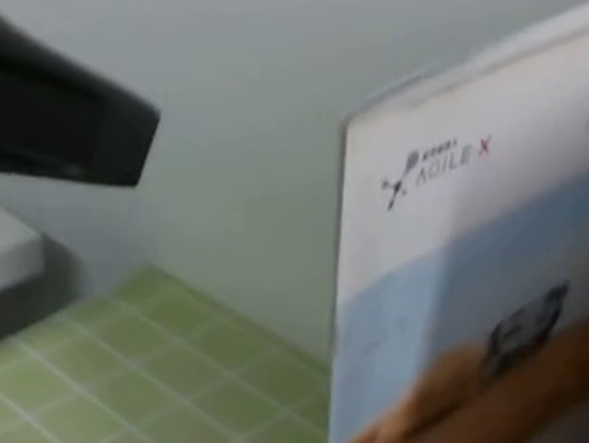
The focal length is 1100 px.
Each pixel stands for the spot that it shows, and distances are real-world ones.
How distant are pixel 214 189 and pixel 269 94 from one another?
0.083m

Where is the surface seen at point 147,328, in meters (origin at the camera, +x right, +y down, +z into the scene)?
(-0.088, 0.064, 0.659)

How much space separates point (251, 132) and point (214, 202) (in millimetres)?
62

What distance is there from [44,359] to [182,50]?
0.659 ft

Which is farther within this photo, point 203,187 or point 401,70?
point 203,187

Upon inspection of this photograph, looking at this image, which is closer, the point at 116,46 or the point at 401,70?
the point at 401,70

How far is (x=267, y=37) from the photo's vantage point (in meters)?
0.613

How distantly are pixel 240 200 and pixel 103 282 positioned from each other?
6.73 inches

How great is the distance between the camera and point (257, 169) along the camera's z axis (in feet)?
2.141

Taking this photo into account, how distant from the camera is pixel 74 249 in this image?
0.808 metres

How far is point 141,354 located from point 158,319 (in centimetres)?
3.7

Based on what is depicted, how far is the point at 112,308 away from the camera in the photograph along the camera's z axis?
0.675 m

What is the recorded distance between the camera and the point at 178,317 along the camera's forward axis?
672mm

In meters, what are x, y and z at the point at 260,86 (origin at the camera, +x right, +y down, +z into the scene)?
(-0.019, -0.076, 0.629)

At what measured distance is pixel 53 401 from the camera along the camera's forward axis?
0.594 meters

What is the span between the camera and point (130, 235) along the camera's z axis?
75.7 cm

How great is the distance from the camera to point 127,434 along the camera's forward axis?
57.6 centimetres

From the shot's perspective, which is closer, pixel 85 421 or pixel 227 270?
pixel 85 421

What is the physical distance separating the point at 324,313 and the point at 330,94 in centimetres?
13.5

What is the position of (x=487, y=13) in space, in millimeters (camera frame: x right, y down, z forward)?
(86, -93, 521)

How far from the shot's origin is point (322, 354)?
66.5cm
